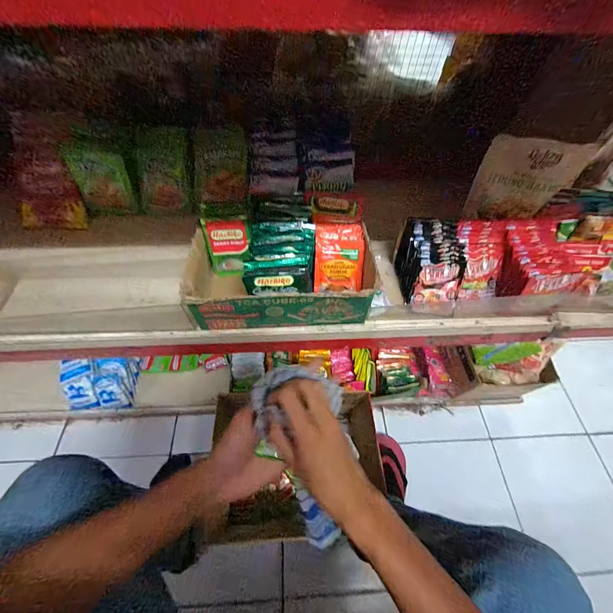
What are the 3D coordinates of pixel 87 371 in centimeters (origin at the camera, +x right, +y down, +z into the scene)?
(-56.2, 16.6, 74.1)

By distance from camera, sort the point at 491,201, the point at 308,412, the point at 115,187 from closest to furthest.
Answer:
the point at 308,412 → the point at 491,201 → the point at 115,187

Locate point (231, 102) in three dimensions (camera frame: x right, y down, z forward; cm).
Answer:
(-13.4, -36.1, 51.2)

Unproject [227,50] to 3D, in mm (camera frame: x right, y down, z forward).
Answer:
(-129, -417, 472)

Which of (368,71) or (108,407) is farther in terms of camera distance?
(108,407)

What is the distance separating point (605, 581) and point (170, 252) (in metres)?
1.34

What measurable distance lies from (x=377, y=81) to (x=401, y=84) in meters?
0.05

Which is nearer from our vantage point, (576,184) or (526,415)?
(576,184)

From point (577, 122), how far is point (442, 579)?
0.67 metres

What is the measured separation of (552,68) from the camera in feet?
1.56

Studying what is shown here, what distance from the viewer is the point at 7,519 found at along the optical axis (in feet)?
1.01

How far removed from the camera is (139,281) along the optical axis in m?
0.49

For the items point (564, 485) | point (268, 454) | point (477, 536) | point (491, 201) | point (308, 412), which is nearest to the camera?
point (308, 412)

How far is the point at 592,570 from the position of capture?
2.551 ft

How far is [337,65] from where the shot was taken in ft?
1.68

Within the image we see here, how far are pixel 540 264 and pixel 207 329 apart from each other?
0.50 meters

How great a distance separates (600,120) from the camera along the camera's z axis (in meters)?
0.45

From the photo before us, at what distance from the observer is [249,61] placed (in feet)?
1.60

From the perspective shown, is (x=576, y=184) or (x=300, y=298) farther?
(x=576, y=184)

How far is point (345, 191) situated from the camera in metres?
0.55

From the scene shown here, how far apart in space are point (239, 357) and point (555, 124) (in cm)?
79.1

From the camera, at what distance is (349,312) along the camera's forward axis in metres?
0.42

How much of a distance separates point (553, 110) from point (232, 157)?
1.845 ft
